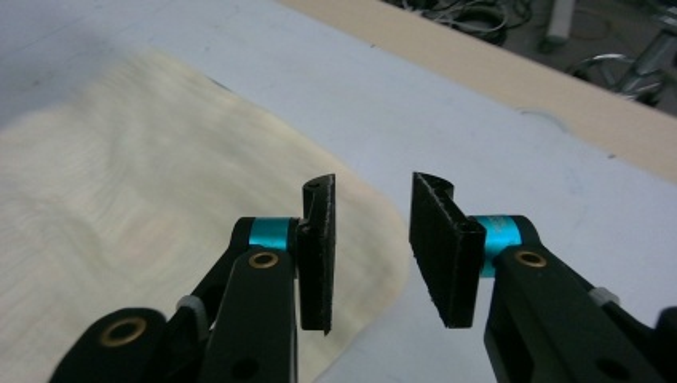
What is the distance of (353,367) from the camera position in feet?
0.56

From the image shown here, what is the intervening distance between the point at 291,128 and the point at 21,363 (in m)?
0.20

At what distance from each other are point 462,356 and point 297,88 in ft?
0.71

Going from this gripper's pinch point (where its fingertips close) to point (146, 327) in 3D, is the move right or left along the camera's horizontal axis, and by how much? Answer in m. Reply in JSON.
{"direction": "left", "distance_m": 0.039}

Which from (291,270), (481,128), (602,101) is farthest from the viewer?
(602,101)

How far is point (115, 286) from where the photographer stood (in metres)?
0.20

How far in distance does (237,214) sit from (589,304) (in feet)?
0.63

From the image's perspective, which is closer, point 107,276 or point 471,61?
point 107,276

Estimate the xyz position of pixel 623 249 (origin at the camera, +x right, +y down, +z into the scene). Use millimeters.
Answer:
(164, 34, 198)

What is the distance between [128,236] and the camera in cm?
21.2

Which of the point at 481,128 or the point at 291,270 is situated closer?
the point at 291,270

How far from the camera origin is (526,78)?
0.938 feet

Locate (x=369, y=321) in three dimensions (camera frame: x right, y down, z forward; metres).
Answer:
(0.017, 0.068, 0.181)

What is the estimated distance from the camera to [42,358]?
17.7cm

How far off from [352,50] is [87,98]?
8.82 inches

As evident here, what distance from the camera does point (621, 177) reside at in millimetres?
223

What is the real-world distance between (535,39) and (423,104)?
136.8cm

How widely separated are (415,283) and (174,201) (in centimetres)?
15.9

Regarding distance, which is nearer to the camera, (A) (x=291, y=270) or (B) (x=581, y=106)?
(A) (x=291, y=270)

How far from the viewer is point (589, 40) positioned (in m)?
1.29

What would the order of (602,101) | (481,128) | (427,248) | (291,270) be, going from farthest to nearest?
(602,101) → (481,128) → (427,248) → (291,270)

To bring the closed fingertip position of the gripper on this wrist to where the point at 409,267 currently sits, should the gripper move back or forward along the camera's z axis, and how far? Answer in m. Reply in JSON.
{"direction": "forward", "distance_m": 0.084}

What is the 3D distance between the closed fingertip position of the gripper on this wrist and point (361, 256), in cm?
9.4

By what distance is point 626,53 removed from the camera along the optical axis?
1.25m

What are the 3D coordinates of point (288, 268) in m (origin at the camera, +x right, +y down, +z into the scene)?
(-0.009, 0.015, 0.066)

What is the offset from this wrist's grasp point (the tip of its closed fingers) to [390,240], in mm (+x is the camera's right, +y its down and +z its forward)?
(22, 23, 93)

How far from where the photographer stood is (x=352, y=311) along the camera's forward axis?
184 mm
